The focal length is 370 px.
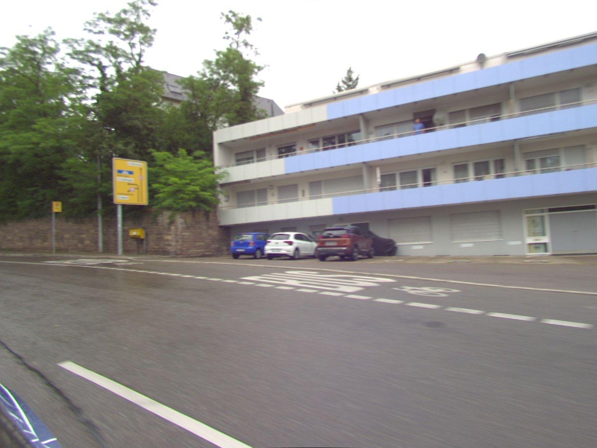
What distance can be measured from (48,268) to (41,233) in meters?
15.3

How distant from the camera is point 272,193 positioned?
25410 mm

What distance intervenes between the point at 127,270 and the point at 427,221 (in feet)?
50.0

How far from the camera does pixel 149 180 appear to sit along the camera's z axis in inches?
938

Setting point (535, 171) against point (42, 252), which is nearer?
point (535, 171)

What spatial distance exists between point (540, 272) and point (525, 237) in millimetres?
9767

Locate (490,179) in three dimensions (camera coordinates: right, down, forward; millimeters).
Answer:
(9403, -2144, 17828)

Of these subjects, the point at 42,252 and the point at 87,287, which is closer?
the point at 87,287

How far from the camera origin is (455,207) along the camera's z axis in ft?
65.4

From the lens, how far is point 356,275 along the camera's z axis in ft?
34.8

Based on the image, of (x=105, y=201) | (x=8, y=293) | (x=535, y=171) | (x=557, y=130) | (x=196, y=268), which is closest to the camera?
(x=8, y=293)

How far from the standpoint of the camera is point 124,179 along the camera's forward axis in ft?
70.2

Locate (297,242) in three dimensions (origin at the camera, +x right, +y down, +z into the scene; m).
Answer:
(-0.02, 0.96, 19.43)

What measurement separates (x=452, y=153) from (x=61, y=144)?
26.0 meters

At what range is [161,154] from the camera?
23.0 metres

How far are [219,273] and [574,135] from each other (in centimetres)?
1778

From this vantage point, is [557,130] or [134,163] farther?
[134,163]

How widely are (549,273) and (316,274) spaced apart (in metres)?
6.33

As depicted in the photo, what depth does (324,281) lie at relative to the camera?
9.63m

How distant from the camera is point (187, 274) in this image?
1205 centimetres

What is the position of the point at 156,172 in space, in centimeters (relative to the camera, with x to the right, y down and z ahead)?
(-865, -309, 2320)

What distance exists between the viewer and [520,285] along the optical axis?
7.82 meters

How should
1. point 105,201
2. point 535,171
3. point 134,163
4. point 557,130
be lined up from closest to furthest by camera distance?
point 557,130
point 535,171
point 134,163
point 105,201
